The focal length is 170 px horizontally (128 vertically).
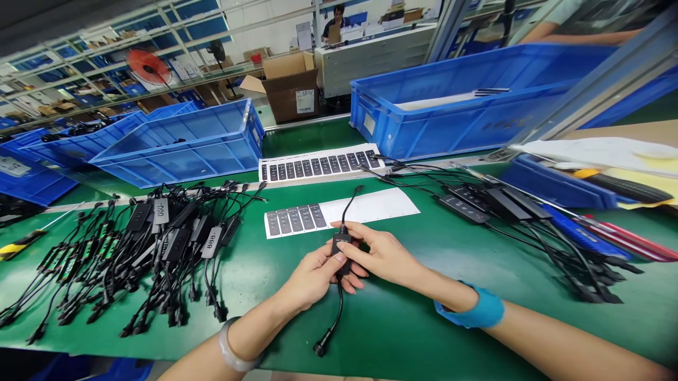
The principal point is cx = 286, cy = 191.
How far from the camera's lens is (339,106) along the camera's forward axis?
29.30 inches

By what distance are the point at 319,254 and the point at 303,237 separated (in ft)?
0.293

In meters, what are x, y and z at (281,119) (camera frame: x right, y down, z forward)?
(-0.024, -0.432, 0.761)

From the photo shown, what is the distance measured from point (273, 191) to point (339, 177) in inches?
7.00

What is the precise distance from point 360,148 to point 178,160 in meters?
0.537

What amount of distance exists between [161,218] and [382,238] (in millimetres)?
407

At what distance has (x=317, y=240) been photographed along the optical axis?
326 mm

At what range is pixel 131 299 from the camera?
0.322 metres

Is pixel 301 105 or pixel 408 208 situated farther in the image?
pixel 301 105

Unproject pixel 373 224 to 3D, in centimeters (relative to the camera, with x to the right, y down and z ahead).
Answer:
(17.0, 8.8, 32.8)

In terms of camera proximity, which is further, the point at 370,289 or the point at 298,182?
the point at 298,182

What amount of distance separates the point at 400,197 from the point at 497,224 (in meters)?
0.147

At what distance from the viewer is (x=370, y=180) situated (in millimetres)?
397

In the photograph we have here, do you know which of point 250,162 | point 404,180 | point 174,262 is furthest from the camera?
point 250,162

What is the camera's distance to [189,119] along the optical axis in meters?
0.674

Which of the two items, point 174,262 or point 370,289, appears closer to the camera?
point 370,289

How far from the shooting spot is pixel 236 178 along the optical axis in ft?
1.988

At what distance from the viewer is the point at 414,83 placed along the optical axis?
52.3 cm

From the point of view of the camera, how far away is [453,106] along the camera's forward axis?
1.015 feet

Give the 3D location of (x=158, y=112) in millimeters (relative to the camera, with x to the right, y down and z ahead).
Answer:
(-1054, -864, 1375)

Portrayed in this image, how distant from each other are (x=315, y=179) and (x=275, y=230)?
20.1cm

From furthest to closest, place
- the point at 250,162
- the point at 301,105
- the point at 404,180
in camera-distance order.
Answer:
the point at 301,105, the point at 250,162, the point at 404,180

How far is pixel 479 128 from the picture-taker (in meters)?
0.365
